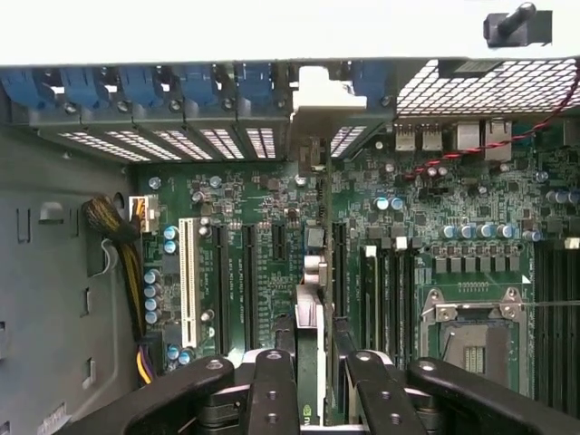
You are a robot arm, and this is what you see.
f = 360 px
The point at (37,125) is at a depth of 13.8cm.
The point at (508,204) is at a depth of 25.0cm.
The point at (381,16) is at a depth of 9.7cm.
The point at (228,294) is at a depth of 24.6cm.
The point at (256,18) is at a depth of 9.6cm.
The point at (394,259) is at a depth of 24.2cm.
